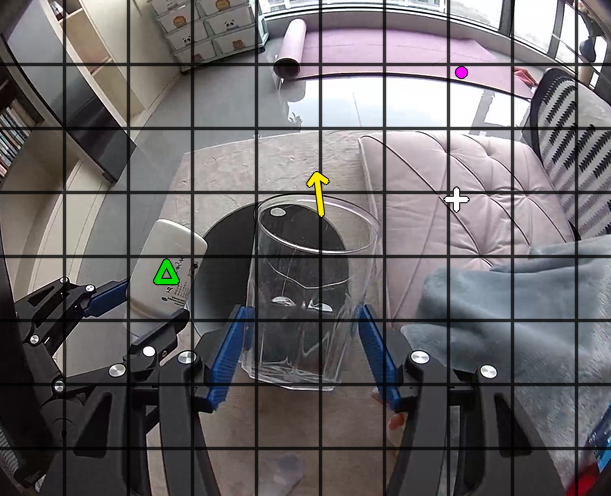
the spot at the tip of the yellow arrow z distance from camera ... 0.704m
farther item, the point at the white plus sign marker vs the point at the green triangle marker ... the point at the white plus sign marker
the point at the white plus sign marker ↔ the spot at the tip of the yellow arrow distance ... 0.396m
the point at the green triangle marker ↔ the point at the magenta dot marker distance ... 1.588m
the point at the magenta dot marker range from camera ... 0.912m
